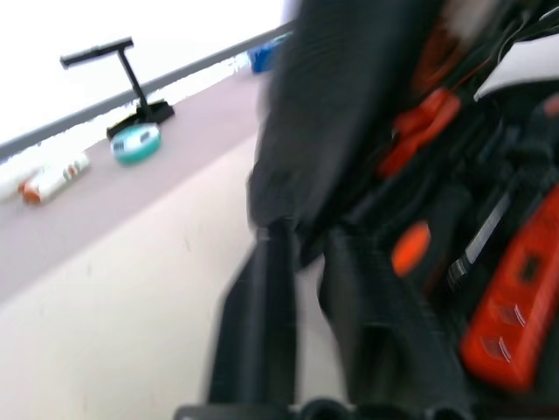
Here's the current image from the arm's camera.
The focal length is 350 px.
Point (544,346): more than 220 mm from the lens or not? no
So how far away from us is point (478,108) in this picture? Tell me briefly. Depth: 213 mm.
Camera distance of point (497,220)? Tell me briefly. Depth: 149 mm.
